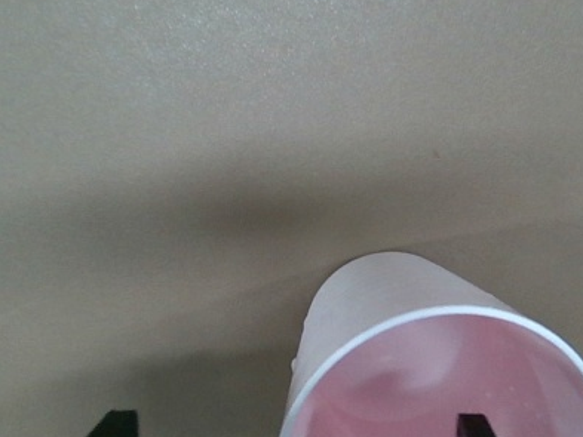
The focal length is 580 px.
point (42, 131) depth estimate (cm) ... 18
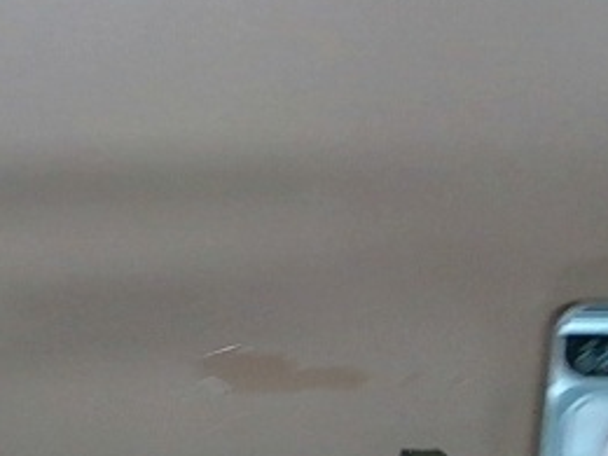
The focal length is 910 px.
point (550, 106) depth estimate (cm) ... 60
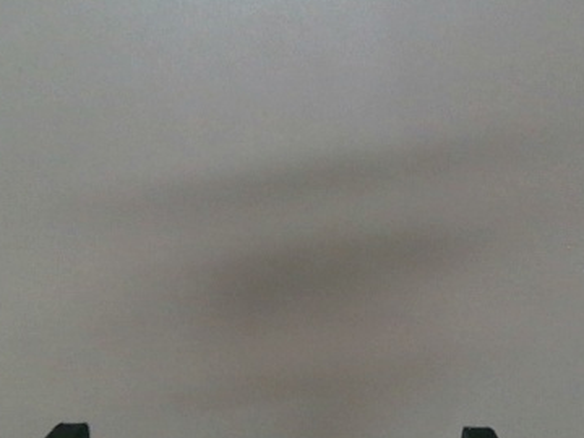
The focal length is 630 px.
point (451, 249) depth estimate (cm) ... 58
